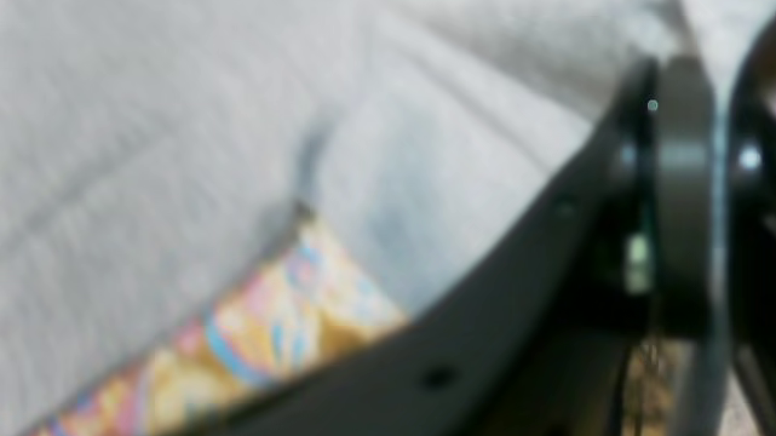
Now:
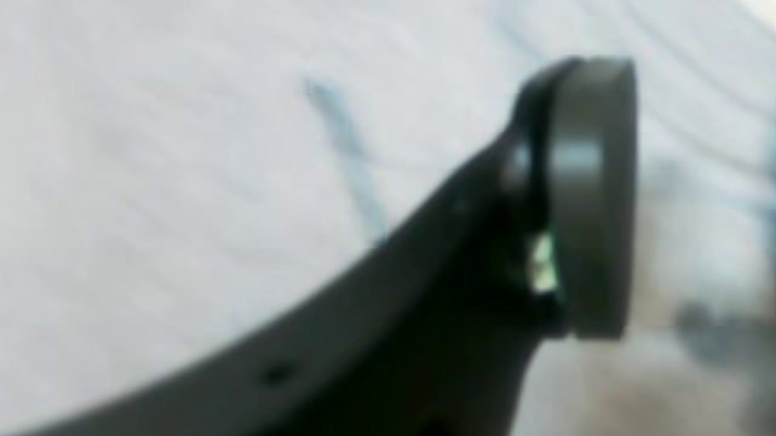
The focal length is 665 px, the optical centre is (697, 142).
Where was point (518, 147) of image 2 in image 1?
on the gripper
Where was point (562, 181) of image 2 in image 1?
moved
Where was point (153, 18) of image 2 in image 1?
out of view
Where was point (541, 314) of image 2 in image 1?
on the gripper
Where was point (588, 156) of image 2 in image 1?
moved
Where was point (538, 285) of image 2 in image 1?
on the gripper
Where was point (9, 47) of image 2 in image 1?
out of view
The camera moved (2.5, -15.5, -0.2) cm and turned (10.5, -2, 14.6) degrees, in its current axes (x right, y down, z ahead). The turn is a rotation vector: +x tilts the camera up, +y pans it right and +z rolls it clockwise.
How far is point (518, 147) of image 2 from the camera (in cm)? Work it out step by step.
In image 1: it moves with the camera, so can't triangulate
Depth by eye ≈ 8.8 cm
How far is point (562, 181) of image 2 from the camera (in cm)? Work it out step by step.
In image 1: it moved, so can't triangulate
Depth by eye ≈ 8.7 cm
